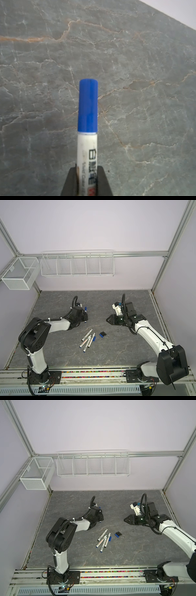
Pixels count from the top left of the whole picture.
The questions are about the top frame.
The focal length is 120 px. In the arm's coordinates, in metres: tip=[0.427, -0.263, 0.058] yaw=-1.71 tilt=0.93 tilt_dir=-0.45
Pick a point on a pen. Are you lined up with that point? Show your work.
Pen: pixel (87, 148)
Going straight down, the gripper lands at: (82, 176)
Error right in the picture: about -0.005 m, ignoring height (the point only appears right of the landing spot because of the viewpoint)
Error up in the picture: about 0.016 m
Picture right, in the arm's axes = (cos(yaw), sin(yaw)) = (cos(-1.71), sin(-1.71)) = (-0.139, -0.990)
Picture up, in the arm's axes = (-sin(yaw), cos(yaw)) = (0.990, -0.139)
Move = error right * picture right + error up * picture up = -0.005 * (-0.139, -0.990) + 0.016 * (0.990, -0.139) = (0.017, 0.003) m
Target = tip + move = (0.427, -0.263) + (0.017, 0.003) = (0.444, -0.260) m
Length of the move = sqrt(0.017^2 + 0.003^2) = 0.017 m
Lined up (within 0.02 m)? 0.017 < 0.02, so yes
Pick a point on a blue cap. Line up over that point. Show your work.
Blue cap: pixel (87, 106)
Going straight down, the gripper lands at: (82, 176)
Error right in the picture: about -0.008 m, ignoring height (the point only appears right of the landing spot because of the viewpoint)
Error up in the picture: about 0.041 m
Picture right, in the arm's axes = (cos(yaw), sin(yaw)) = (cos(-1.71), sin(-1.71)) = (-0.139, -0.990)
Picture up, in the arm's axes = (-sin(yaw), cos(yaw)) = (0.990, -0.139)
Move = error right * picture right + error up * picture up = -0.008 * (-0.139, -0.990) + 0.041 * (0.990, -0.139) = (0.042, 0.002) m
Target = tip + move = (0.427, -0.263) + (0.042, 0.002) = (0.469, -0.261) m
Length of the move = sqrt(0.042^2 + 0.002^2) = 0.042 m
Lined up already (within 0.02 m)? 0.042 >= 0.02, so no
